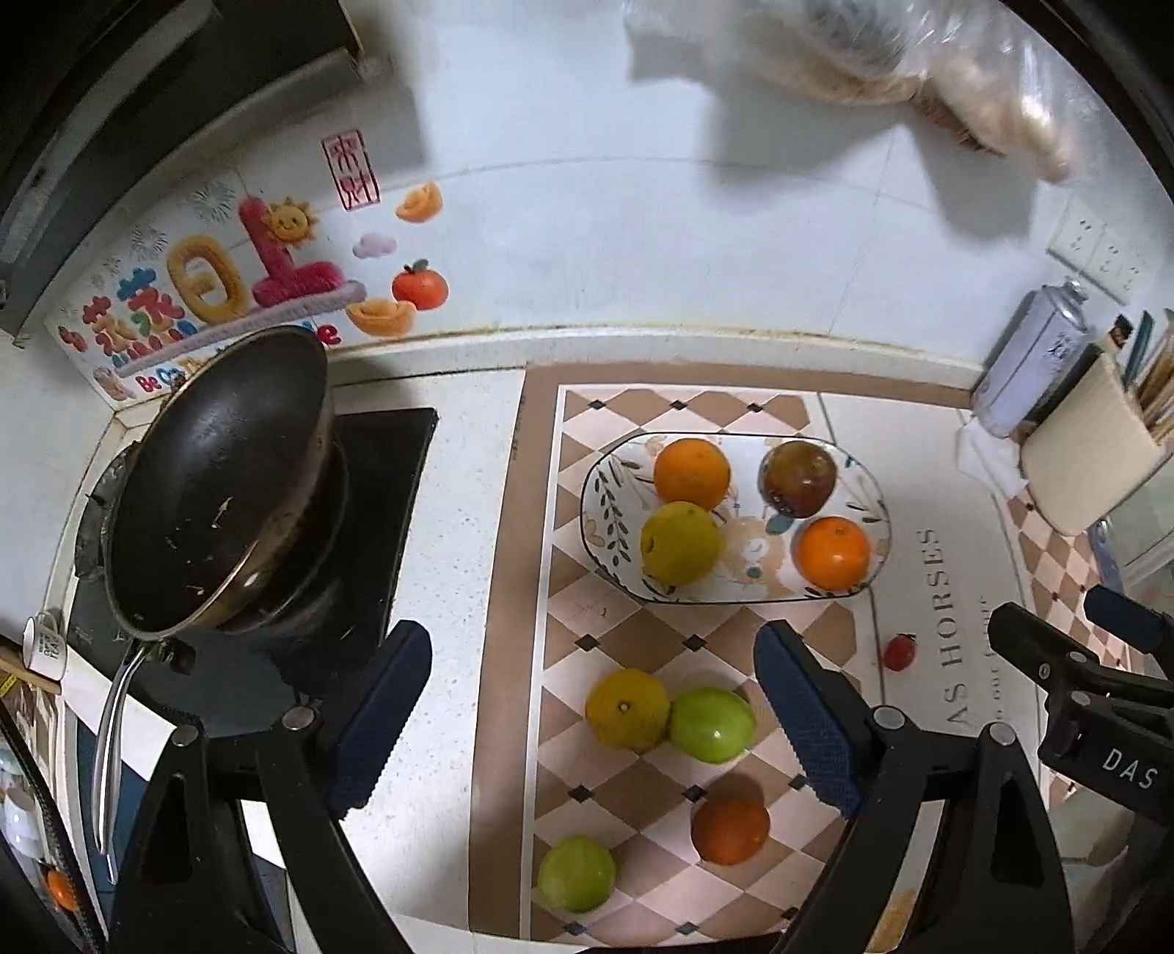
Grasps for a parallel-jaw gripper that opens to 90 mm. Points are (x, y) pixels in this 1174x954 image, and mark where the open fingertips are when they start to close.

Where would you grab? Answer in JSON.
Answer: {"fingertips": [[687, 862], [762, 787]]}

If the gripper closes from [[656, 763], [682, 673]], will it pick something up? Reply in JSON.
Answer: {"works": true}

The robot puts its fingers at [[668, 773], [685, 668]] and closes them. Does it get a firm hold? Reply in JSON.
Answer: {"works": true}

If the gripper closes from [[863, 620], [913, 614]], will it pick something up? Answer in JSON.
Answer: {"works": false, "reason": "misses"}

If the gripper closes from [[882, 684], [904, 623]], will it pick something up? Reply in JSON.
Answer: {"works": true}

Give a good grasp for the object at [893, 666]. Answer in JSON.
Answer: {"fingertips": [[887, 627], [901, 682]]}

